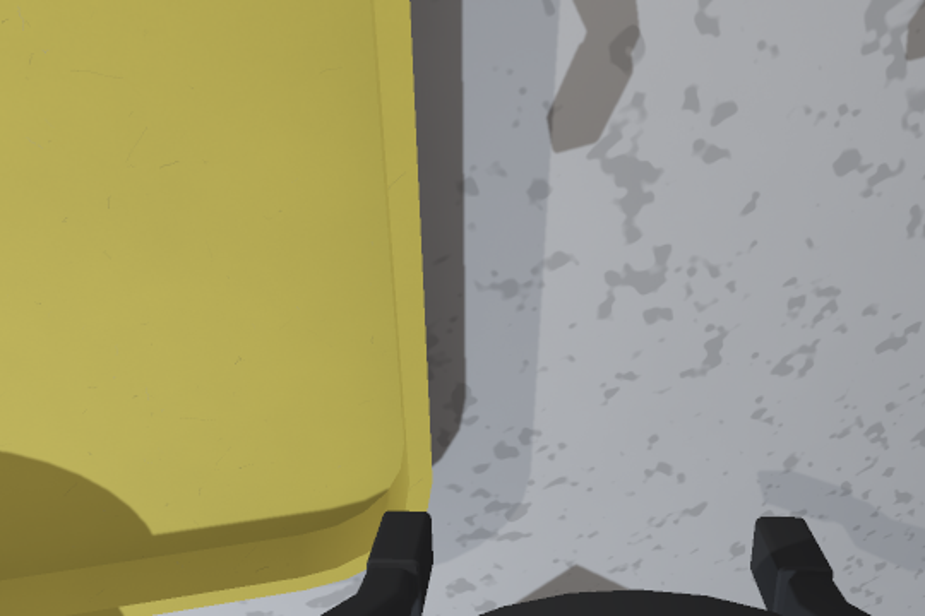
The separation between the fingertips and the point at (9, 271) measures 14.3 centimetres.
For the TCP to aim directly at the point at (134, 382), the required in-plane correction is 11.6 centimetres to the left and 1.0 centimetres up.
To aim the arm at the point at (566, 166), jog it 0.5 centimetres to the left and 6.4 centimetres up.
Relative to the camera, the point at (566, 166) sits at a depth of 18.9 centimetres.
